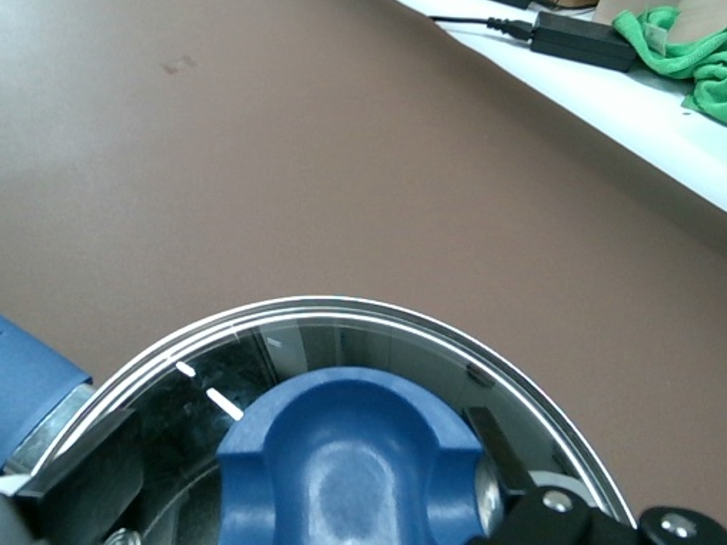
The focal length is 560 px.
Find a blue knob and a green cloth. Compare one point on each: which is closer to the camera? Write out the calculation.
Blue knob: pixel (352, 459), depth: about 12.7 cm
Green cloth: pixel (719, 66), depth: about 53.4 cm
Comparison: 12.7 < 53.4
Closer: blue knob
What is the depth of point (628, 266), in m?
0.364
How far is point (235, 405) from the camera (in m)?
0.186
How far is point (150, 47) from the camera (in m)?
0.503
